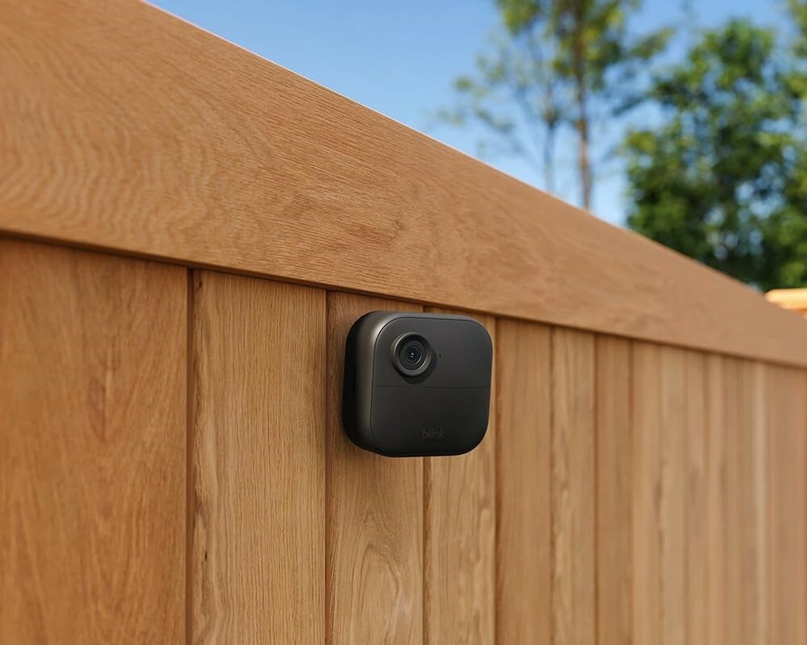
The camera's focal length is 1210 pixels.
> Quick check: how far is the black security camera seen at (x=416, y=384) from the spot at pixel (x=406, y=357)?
1.4 cm
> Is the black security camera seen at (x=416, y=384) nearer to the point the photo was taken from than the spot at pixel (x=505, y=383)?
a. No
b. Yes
b
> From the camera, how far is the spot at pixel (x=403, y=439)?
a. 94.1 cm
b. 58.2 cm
b
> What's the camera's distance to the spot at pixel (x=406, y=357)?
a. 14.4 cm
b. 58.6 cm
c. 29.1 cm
b
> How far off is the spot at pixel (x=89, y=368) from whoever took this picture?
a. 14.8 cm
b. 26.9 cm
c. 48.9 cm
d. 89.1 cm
c
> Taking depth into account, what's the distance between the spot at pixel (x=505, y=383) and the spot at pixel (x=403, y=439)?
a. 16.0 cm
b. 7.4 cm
a
